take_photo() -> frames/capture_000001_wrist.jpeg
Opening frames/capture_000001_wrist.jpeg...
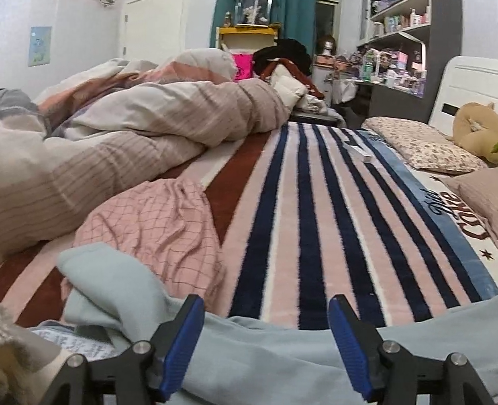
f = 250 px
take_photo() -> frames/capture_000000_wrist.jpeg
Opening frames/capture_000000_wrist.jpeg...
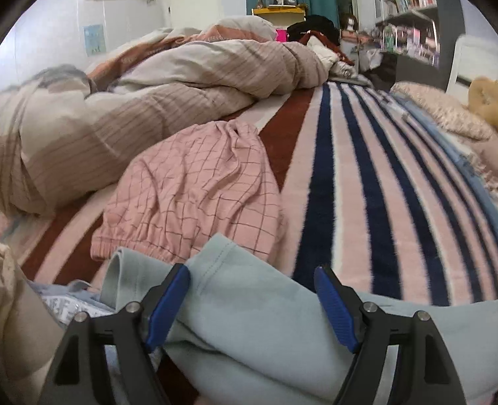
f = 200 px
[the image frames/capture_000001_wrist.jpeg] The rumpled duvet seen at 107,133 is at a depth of 432 mm.
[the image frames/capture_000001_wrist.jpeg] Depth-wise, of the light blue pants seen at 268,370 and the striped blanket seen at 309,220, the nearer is the light blue pants.
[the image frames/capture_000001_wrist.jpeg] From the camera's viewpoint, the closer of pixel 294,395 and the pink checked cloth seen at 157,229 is pixel 294,395.
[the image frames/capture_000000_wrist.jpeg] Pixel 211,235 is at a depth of 136 mm.
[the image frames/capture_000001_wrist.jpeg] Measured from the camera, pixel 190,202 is 320 mm away.
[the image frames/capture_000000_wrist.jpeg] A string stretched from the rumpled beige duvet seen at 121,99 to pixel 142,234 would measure 256 mm.
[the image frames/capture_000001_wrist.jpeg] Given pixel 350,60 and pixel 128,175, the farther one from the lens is pixel 350,60.
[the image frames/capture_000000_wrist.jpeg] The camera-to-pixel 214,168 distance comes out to 185 mm.
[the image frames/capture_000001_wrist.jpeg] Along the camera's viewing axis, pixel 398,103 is 1152 mm out.
